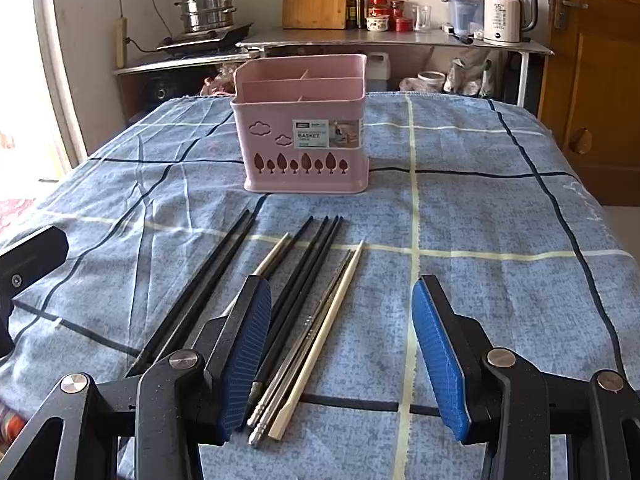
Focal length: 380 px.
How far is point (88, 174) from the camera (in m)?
0.51
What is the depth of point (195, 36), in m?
1.43
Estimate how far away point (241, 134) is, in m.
0.42
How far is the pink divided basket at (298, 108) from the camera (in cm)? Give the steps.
Actual size ≈ 13.9 cm
Edge pixels: (236, 126), (361, 123)
Apparent size = sqrt((361 - 236)^2 + (126 - 123)^2) = 125 px
Distance from the camera = focal length * actual size / apparent size = 380 * 13.9 / 125 = 42.3 cm
